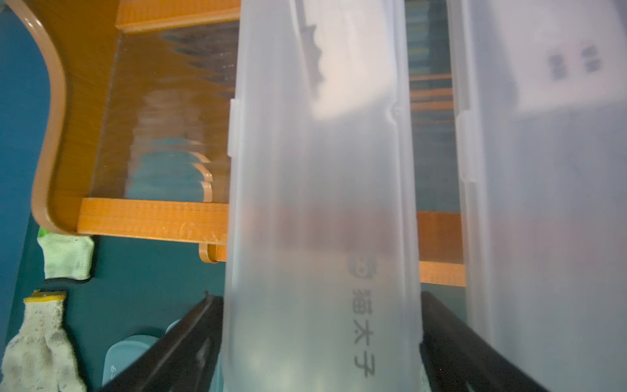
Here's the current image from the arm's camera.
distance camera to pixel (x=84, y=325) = 29.8 cm
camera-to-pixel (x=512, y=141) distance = 9.5 cm
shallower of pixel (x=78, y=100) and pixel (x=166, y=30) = Pixel (x=78, y=100)
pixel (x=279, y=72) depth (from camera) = 10.2 cm
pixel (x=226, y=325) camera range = 8.4 cm
